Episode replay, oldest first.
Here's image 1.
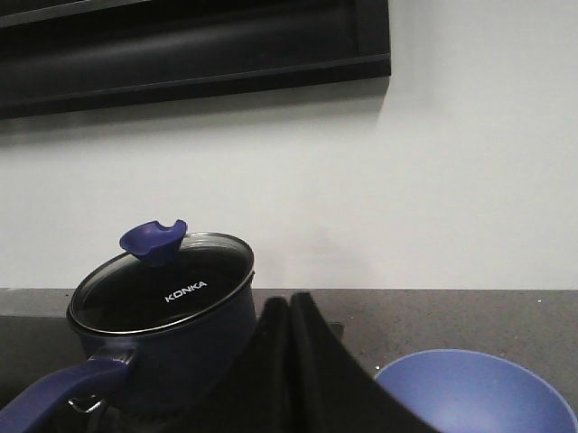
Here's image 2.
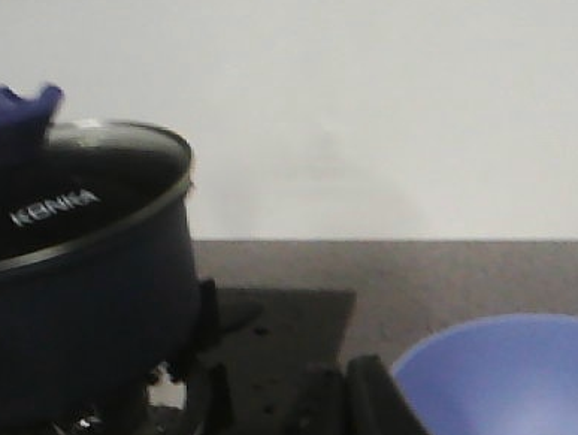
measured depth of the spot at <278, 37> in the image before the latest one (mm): 526
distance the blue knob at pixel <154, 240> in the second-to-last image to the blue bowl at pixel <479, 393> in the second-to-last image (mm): 320
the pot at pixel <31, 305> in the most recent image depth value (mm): 323
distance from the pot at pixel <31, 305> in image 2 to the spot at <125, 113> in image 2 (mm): 346
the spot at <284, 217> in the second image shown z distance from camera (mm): 656
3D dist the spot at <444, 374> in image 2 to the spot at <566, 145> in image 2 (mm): 302
